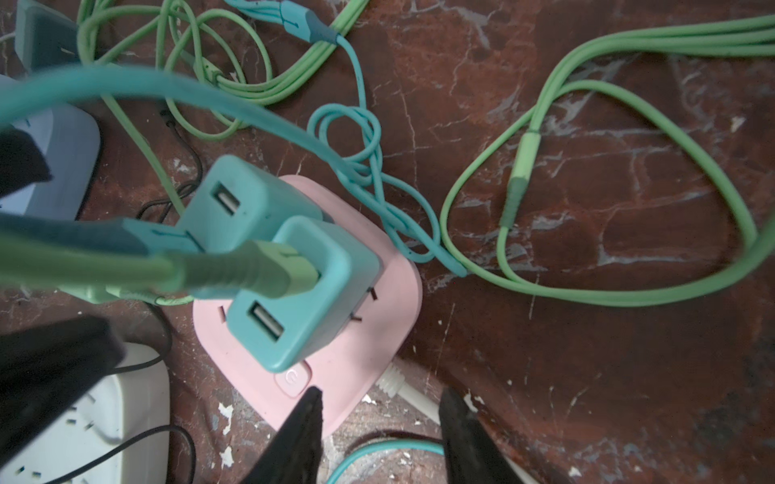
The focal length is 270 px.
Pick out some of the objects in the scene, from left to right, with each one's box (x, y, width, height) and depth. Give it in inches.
green cable: [77, 0, 291, 214], 7.7 in
thin black cable: [107, 302, 65, 73], 7.1 in
teal usb charger: [176, 155, 148, 98], 3.3 in
pink power strip: [193, 175, 229, 262], 4.7 in
teal usb charger: [226, 216, 155, 157], 3.1 in
teal cable: [326, 439, 118, 45], 5.4 in

